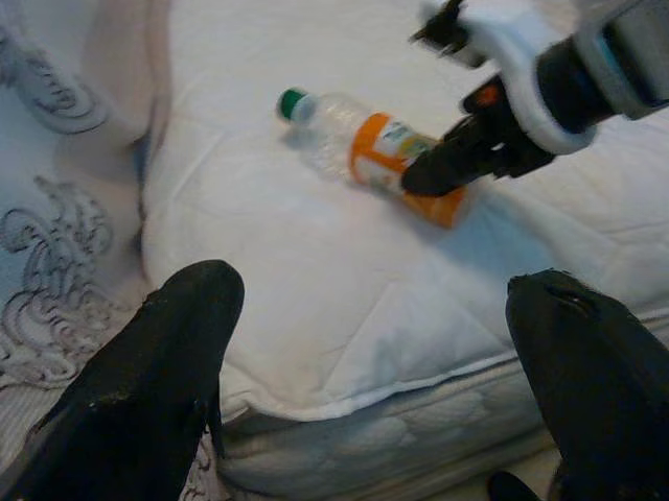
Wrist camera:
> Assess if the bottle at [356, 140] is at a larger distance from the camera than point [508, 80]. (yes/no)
yes
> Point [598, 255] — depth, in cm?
35.8 centimeters.
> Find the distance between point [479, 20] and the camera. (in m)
About 0.210 meters from the camera.
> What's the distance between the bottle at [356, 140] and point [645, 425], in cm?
Somewhere around 30.6 centimeters.
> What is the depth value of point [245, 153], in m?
It's 0.402 meters away.
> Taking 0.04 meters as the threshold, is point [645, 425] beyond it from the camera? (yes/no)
yes
